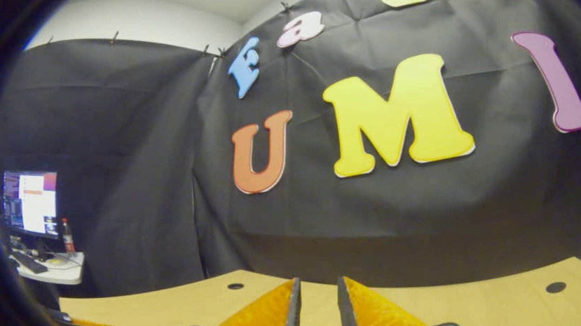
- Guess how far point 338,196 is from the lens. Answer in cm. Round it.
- 59 cm
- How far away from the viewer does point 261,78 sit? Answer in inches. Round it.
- 37 in
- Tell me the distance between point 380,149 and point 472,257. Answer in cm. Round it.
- 39 cm
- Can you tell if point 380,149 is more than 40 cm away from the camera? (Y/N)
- Y
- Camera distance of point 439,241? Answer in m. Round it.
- 0.40 m
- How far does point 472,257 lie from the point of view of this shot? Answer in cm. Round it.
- 33 cm
